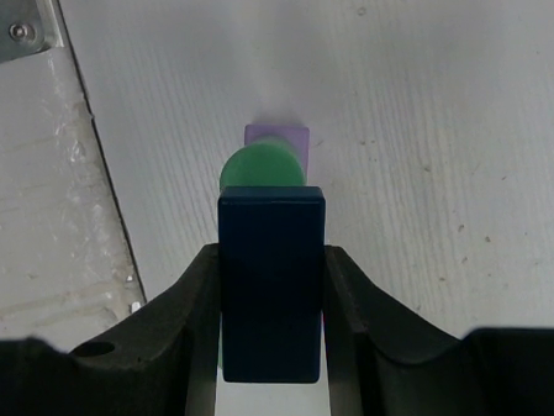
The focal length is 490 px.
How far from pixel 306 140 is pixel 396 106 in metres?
0.053

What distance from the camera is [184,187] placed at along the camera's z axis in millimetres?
253

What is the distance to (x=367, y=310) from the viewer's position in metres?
0.092

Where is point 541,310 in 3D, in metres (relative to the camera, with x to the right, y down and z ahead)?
(0.142, 0.055, 0.261)

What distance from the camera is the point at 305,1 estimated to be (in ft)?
0.766

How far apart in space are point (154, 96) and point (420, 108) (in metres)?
0.134

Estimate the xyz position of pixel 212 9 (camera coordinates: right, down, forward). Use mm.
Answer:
(-32, -98, 235)

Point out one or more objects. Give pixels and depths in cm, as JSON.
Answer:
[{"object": "dark blue rectangular block", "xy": [272, 283], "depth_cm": 14.1}, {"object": "pale purple block", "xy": [297, 138], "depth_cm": 22.9}]

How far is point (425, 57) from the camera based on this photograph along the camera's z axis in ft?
0.776

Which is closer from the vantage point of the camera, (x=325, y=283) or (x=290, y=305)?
(x=325, y=283)

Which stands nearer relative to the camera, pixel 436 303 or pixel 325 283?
pixel 325 283

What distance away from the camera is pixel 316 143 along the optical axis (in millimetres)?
248

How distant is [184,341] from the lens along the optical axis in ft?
0.260

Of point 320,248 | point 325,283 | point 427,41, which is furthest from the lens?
point 427,41

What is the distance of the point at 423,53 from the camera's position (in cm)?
23.6

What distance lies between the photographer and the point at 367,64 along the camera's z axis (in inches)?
9.38

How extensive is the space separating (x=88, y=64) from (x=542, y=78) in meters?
0.228
